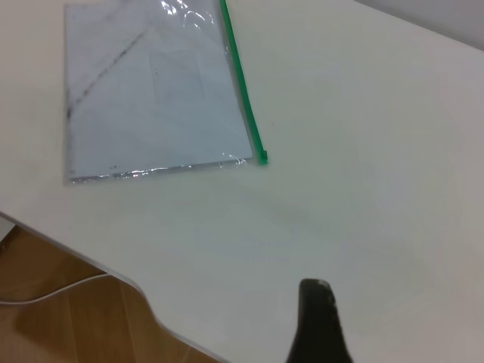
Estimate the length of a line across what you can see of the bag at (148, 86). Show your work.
Actual size ≈ 23.5 cm
Opposite edges: (65, 93), (244, 79)
Size in the image = √((244 − 65)² + (93 − 79)²) = 180 px
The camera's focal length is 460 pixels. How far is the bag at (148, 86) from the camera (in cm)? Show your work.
Depth = focal length × actual size / size in the image = 460 × 23.5 / 180 = 60.1 cm
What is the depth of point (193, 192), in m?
0.535
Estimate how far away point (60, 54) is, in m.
0.629
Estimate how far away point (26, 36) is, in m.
0.641
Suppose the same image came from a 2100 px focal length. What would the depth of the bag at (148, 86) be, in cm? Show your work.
Depth = focal length × actual size / size in the image = 2100 × 23.5 / 180 = 274.2 cm
